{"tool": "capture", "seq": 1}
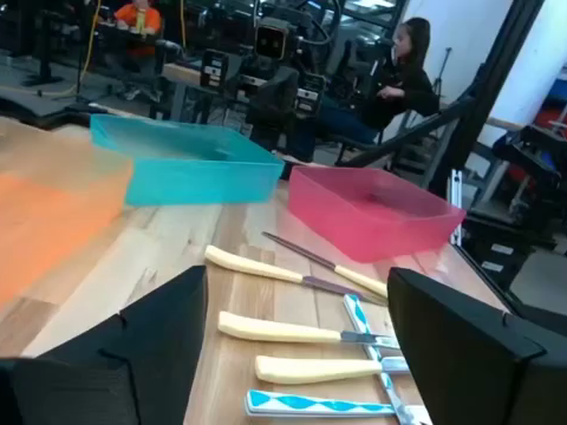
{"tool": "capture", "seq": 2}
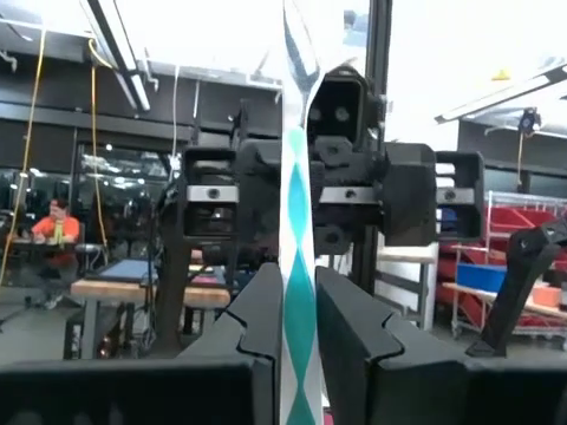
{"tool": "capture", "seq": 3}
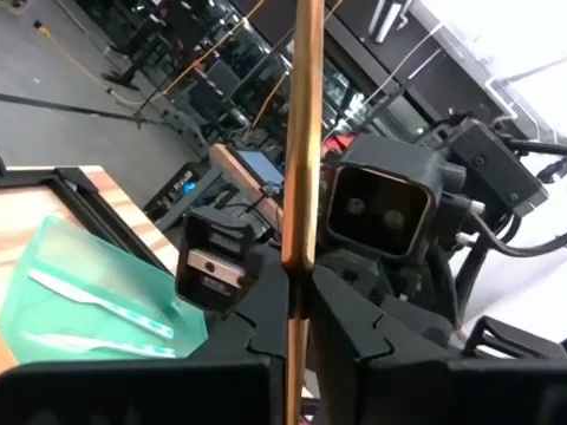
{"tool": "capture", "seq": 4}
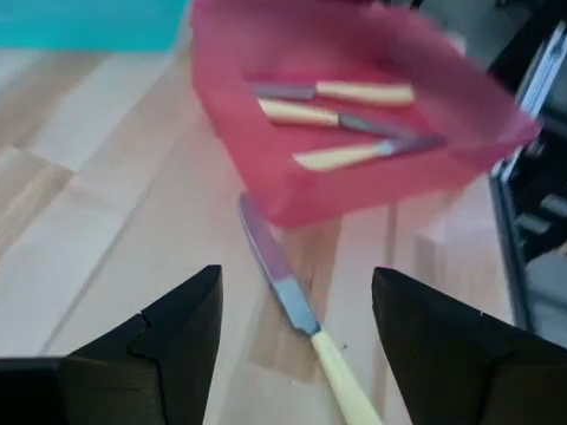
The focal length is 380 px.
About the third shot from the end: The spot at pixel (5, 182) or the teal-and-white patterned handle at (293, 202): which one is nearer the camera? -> Closer: the teal-and-white patterned handle at (293, 202)
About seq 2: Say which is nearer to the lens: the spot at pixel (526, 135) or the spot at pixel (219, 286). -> the spot at pixel (219, 286)
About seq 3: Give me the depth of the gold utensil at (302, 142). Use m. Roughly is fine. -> It's about 0.10 metres away.
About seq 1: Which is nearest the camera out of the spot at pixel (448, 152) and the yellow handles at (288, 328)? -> Looks like the yellow handles at (288, 328).
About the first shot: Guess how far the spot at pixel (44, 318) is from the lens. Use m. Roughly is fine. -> 0.27 metres or so.
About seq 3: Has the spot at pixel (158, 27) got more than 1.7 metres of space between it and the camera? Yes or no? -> yes
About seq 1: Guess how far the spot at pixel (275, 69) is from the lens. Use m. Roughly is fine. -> About 0.56 metres.
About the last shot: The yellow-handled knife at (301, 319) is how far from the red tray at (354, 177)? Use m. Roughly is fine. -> Roughly 0.09 metres.
